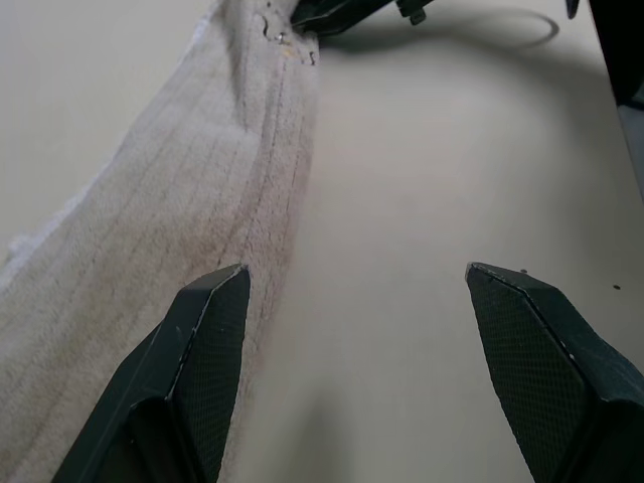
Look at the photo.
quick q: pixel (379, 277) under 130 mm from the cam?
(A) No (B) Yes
(A)
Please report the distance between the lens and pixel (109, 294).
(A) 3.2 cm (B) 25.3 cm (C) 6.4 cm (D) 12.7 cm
(D)
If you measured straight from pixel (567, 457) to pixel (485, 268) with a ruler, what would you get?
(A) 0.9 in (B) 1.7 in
(B)
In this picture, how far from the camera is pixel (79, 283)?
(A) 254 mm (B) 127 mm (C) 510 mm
(B)
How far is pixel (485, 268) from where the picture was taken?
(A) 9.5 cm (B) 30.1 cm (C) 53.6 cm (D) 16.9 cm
(A)
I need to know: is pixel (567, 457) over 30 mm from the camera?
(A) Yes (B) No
(A)
